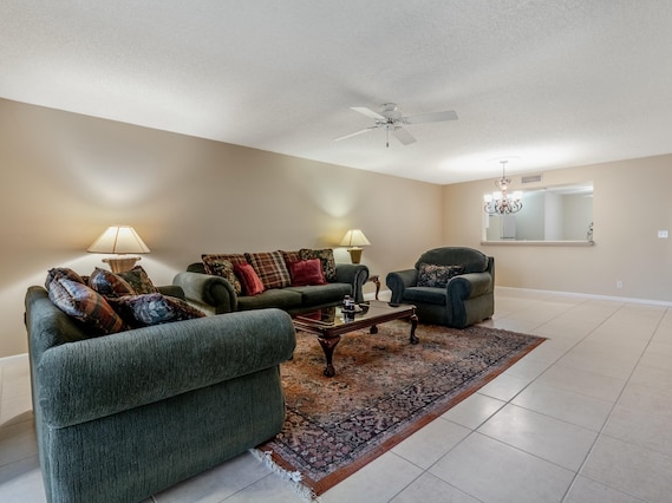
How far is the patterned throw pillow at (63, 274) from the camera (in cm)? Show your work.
Edge pixels: (44, 284), (84, 278)
Physical size: about 21.8 cm
Apparent size = sqrt((84 - 44)^2 + (284 - 278)^2) = 40 px
Focal length: about 350 px
Distance from the camera = focal length * physical size / apparent size = 350 * 21.8 / 40 = 190.8 cm
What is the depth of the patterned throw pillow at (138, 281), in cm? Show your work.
Edge pixels: (135, 265), (152, 293)
Physical size: about 26.3 cm
Apparent size = sqrt((152 - 135)^2 + (293 - 265)^2) = 33 px
Distance from the camera = focal length * physical size / apparent size = 350 * 26.3 / 33 = 278.9 cm
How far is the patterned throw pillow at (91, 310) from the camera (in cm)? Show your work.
Edge pixels: (51, 281), (123, 330)
Physical size: about 38.3 cm
Apparent size = sqrt((123 - 51)^2 + (330 - 281)^2) = 87 px
Distance from the camera = focal length * physical size / apparent size = 350 * 38.3 / 87 = 154.1 cm
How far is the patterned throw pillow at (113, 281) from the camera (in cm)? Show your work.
Edge pixels: (94, 268), (133, 294)
Physical size: about 27.1 cm
Apparent size = sqrt((133 - 94)^2 + (294 - 268)^2) = 47 px
Distance from the camera = focal length * physical size / apparent size = 350 * 27.1 / 47 = 201.8 cm
